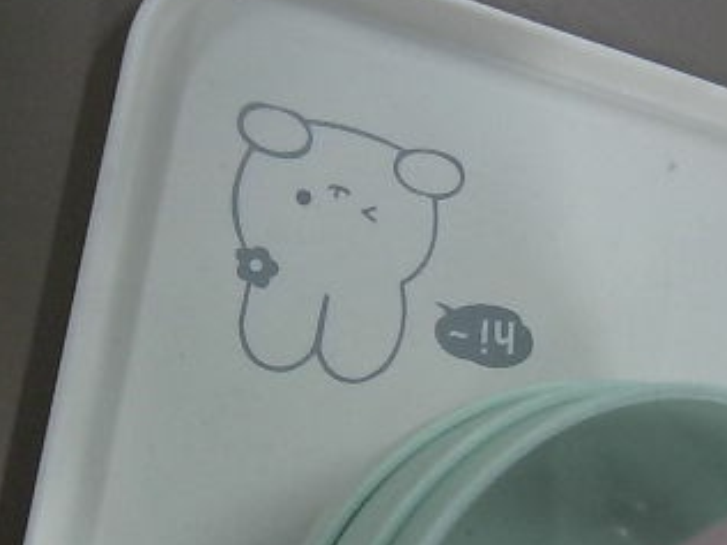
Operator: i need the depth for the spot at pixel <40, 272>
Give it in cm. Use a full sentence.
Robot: The depth of the spot at pixel <40, 272> is 25 centimeters.
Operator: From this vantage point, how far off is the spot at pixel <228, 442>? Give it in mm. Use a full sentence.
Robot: Measured from the camera, the spot at pixel <228, 442> is 258 millimeters away.
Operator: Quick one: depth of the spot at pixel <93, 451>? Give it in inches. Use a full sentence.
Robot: The spot at pixel <93, 451> is at a depth of 10 inches.
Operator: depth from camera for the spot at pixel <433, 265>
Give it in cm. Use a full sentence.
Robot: Along the camera's viewing axis, the spot at pixel <433, 265> is 28 centimeters out.
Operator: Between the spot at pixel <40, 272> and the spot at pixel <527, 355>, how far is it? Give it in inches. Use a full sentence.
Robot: The straight-line distance between the spot at pixel <527, 355> and the spot at pixel <40, 272> is 5 inches.
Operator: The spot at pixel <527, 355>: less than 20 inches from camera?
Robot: yes
